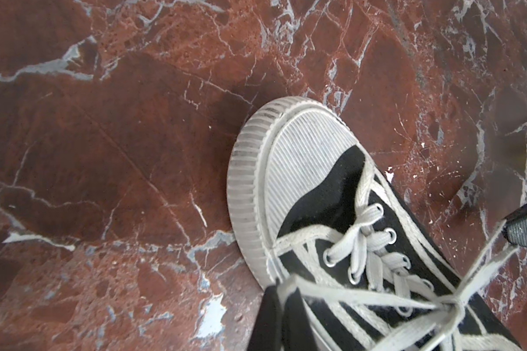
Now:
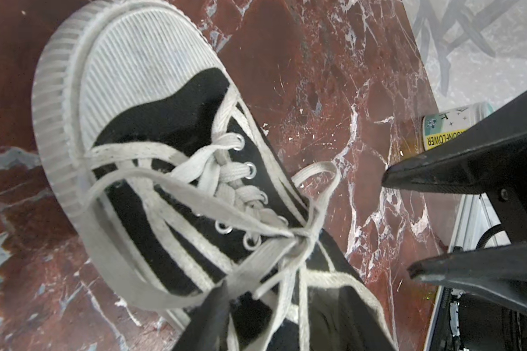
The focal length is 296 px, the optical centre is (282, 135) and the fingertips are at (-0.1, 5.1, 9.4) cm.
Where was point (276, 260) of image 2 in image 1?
[430, 328]
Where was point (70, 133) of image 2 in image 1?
[261, 230]
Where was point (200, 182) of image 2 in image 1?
[353, 255]
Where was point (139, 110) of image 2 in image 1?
[302, 200]
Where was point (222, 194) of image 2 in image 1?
[371, 264]
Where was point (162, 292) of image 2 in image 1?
out of view
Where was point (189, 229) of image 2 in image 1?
[351, 297]
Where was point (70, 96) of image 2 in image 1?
[258, 202]
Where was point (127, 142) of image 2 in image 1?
[297, 230]
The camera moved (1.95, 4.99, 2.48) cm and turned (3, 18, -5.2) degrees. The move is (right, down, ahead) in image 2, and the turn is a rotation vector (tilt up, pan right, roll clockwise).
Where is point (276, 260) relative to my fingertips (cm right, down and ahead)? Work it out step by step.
Match in image 1: (430, 328)
Lens distortion: small
Without the rotation = (430, 328) rotated by (-3, -18, 5.2) degrees = (313, 340)
Parallax in y = 340 - 260 = 80 px
Pixels from centre = 340 - 135 = 205 px
Depth = (focal length * move down - pixels from centre * move ahead) / parallax = (296 * 4.99 - 205 * 2.48) / 80 = (1477.04 - 508.4) / 80 = 968.64 / 80 = 12.1 cm
Right of the camera ≈ -0.3 cm
Down from the camera ≈ 4.8 cm
Offset = (right, down, depth) - fingertips = (-0.3, 4.8, 12.1) - (-0.1, 5.1, 9.4) = (-0.2, -0.3, 2.7) cm
Would closing now pinch that exact spot? no
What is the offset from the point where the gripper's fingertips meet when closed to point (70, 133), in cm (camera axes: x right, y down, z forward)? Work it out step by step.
Match in image 1: (261, 230)
Lens distortion: small
Without the rotation = (261, 230) rotated by (-3, -18, 5.2) degrees = (150, 249)
Parallax in y = 249 - 133 = 116 px
Pixels from centre = 249 - 135 = 114 px
Depth = (focal length * move down - pixels from centre * move ahead) / parallax = (296 * 4.99 - 114 * 2.48) / 116 = (1477.04 - 282.72) / 116 = 1194.32 / 116 = 10.3 cm
Right of the camera = (x - centre x) * depth / focal length = (70 - 282) * 10.3 / 296 = -7.4 cm
Down from the camera = (y - centre y) * depth / focal length = (133 - 135) * 10.3 / 296 = -0.1 cm
Offset = (right, down, depth) - fingertips = (-7.4, -0.1, 10.3) - (-0.1, 5.1, 9.4) = (-7.3, -5.2, 0.9) cm
Would closing now pinch that exact spot? no
